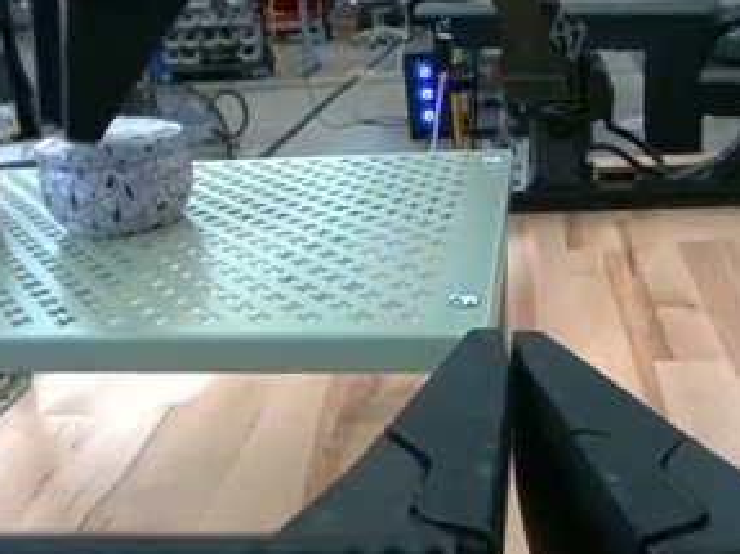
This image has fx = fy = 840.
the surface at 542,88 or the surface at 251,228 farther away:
surface at 542,88
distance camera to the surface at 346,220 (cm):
36.8
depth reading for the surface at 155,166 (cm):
38.0
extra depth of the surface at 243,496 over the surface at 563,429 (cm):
35.6
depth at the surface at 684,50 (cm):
95.5
